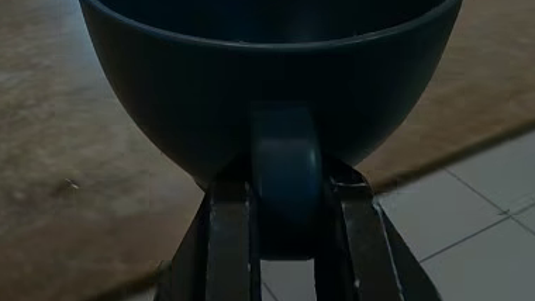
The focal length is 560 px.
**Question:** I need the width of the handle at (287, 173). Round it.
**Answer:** 1 cm

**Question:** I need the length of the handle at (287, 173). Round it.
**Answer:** 3 cm

